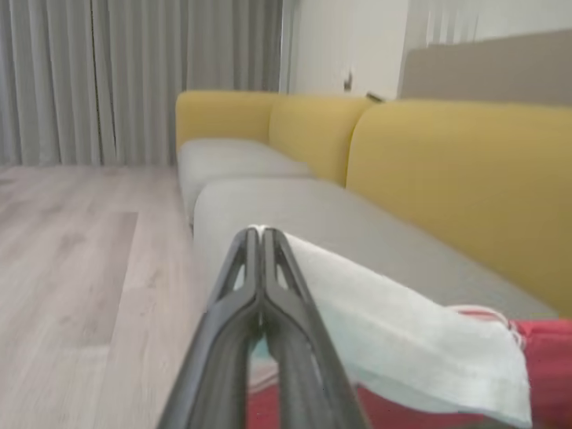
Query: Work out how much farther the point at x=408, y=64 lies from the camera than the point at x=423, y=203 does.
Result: ~2 ft
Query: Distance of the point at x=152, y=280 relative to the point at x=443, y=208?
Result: ~3 ft
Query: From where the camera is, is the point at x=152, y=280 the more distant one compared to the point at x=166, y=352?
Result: Yes
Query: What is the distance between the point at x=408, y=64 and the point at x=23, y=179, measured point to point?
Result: ~9 ft
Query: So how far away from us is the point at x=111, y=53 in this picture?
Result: ~10 ft
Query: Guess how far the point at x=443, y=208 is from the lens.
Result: ~3 ft
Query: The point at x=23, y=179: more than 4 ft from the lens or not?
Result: Yes
